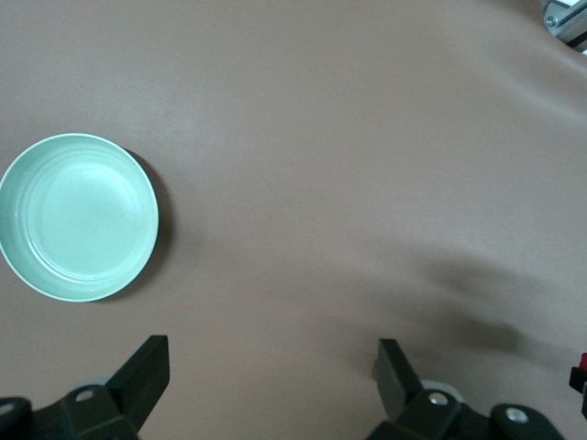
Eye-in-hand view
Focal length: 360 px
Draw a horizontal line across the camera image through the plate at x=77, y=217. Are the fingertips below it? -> yes
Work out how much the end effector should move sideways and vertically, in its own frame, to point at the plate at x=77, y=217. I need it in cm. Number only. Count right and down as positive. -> [-25.8, -4.6]
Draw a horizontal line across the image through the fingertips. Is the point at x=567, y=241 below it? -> no
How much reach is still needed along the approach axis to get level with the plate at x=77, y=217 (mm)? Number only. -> 272
